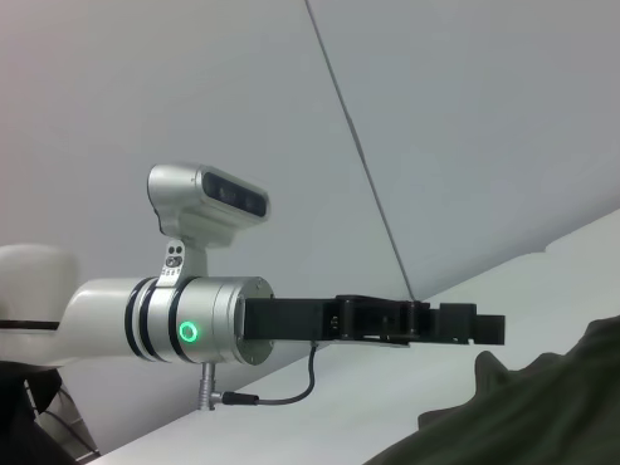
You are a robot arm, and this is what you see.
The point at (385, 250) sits ninety-one centimetres from the camera.
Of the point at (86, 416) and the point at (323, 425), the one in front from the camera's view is the point at (323, 425).
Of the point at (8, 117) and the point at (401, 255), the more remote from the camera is the point at (401, 255).
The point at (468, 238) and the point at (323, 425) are thirty-four centimetres apart.
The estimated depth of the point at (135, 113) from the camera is eighty-one centimetres.
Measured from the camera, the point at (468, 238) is ninety-four centimetres away.
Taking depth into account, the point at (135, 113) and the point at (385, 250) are thirty-three centimetres apart.
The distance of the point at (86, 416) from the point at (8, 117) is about thirty-four centimetres.
